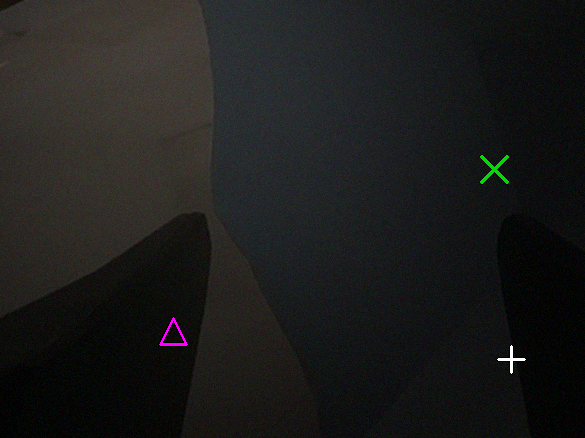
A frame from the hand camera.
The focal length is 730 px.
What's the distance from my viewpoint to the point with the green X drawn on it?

0.340 m.

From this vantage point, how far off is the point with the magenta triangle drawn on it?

0.128 m.

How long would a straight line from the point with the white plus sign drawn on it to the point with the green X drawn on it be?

0.112 m.

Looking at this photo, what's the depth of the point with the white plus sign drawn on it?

0.389 m.

